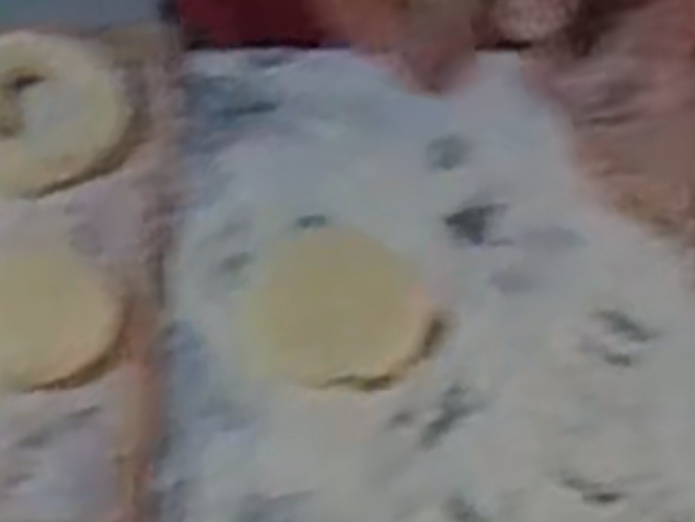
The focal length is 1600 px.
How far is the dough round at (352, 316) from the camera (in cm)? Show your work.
Endpoints: (243, 307), (437, 307)
True size ≈ 8.0 cm
Size in pixels = 437 − 243 = 194 px
Distance = focal length × true size / size in pixels = 1600 × 8.0 / 194 = 66.0 cm
